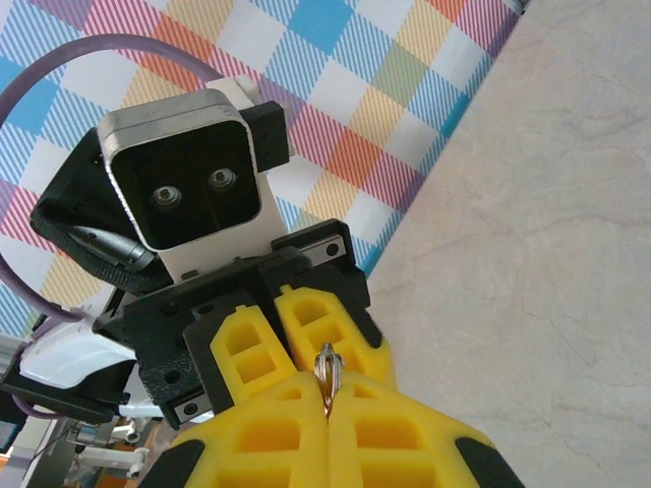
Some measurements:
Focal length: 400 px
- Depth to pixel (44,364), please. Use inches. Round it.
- I'd say 14 inches.
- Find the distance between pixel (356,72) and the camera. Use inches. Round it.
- The camera is 28 inches from pixel (356,72).
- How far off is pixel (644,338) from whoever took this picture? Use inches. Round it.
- Around 13 inches.
